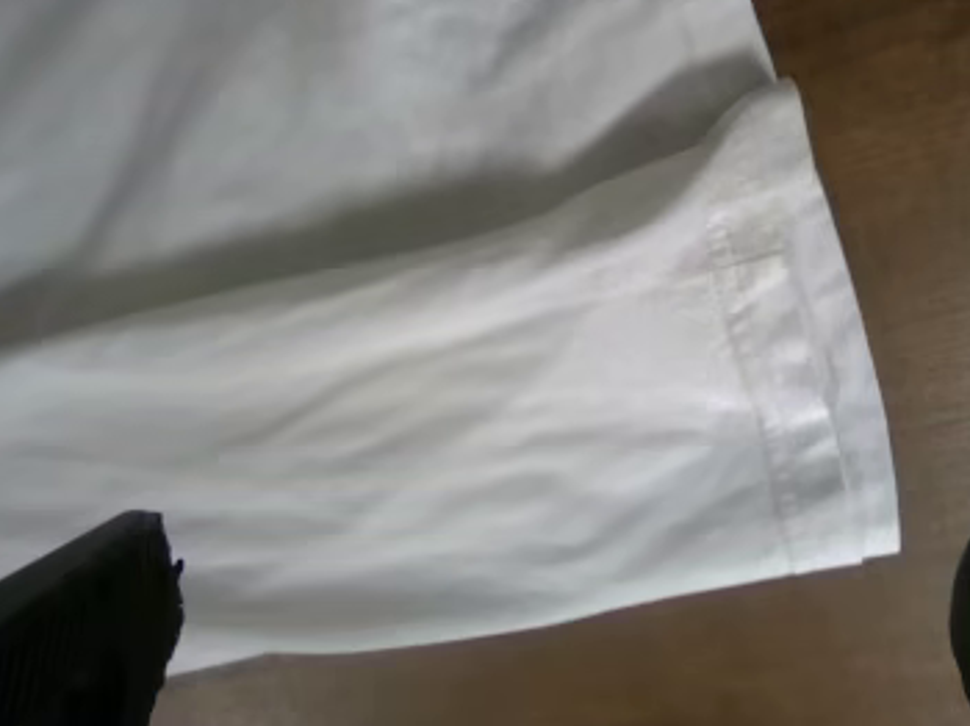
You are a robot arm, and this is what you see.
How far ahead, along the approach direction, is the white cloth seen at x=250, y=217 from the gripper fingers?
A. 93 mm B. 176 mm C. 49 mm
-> B.
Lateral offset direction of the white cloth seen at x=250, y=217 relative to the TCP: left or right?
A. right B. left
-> B.
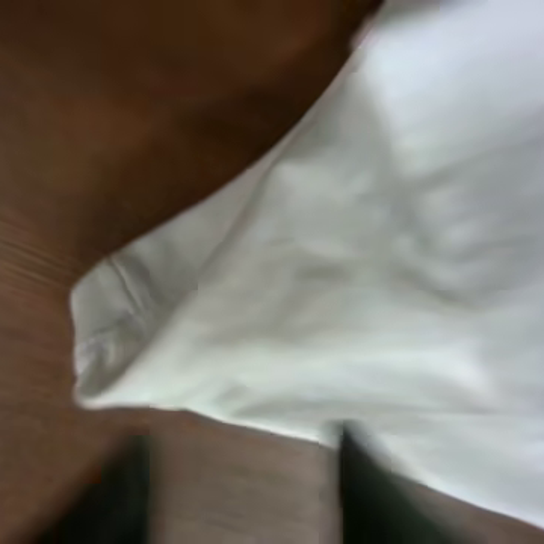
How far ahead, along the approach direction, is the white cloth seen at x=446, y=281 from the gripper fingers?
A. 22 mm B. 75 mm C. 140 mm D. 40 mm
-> B.
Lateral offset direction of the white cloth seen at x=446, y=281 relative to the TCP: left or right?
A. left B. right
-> B.
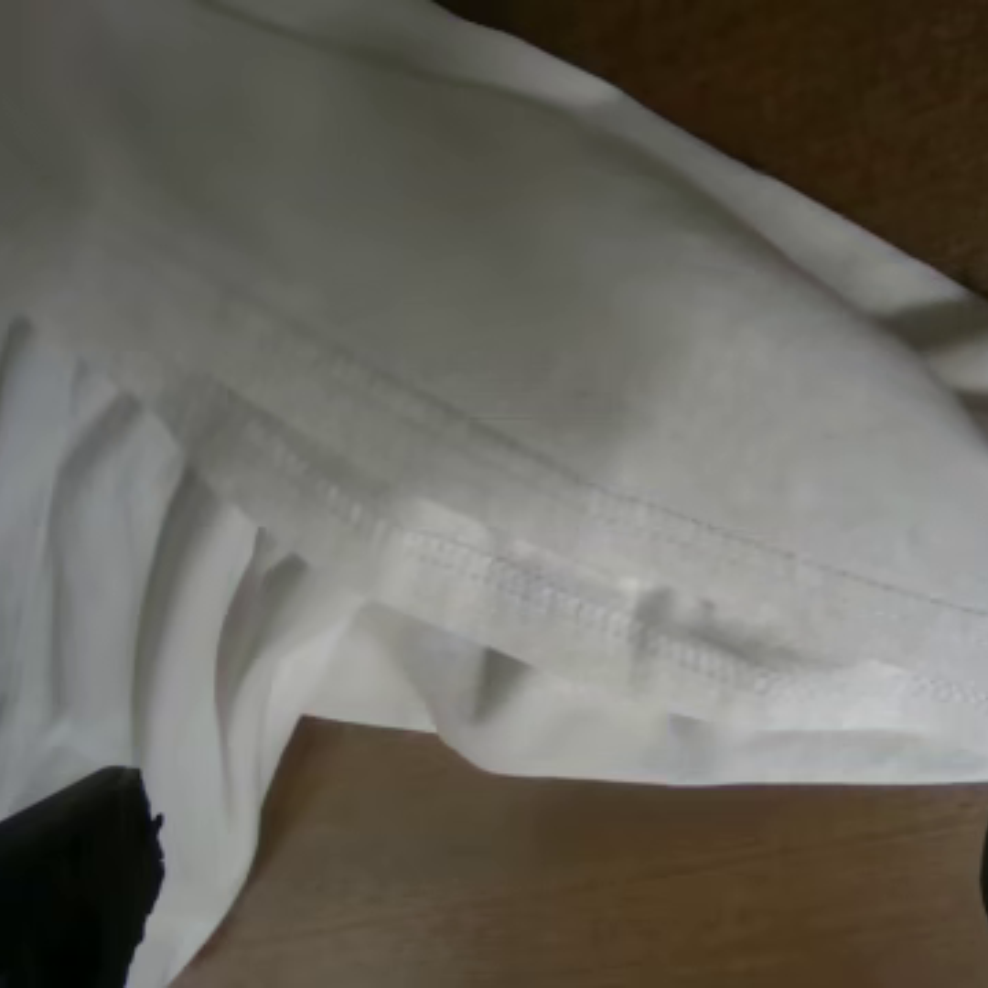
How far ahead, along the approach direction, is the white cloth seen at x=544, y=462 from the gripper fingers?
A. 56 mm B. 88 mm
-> B.
